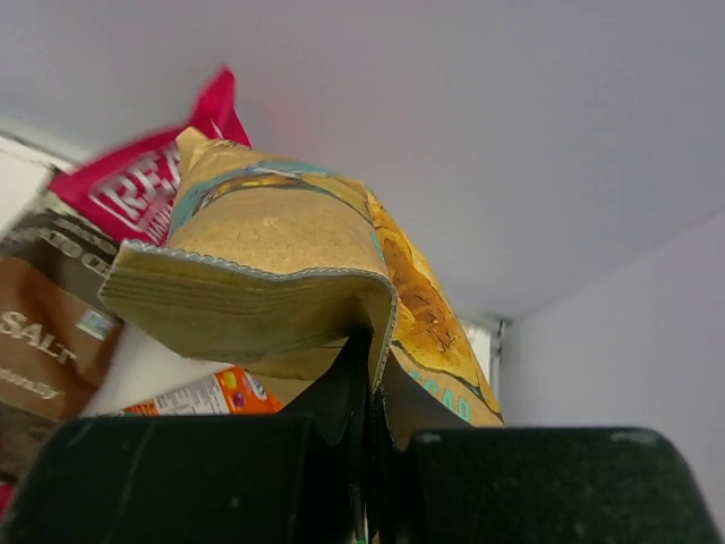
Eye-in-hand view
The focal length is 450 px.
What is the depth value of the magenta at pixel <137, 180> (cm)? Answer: Maybe 36.8 centimetres.
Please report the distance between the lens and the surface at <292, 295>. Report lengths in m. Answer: The depth is 0.096 metres.
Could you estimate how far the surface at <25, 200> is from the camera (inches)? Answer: I'd say 18.1 inches.
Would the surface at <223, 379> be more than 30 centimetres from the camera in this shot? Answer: Yes
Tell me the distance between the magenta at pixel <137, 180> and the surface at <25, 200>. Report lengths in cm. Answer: About 19.2 centimetres apart.
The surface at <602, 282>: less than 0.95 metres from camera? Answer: Yes
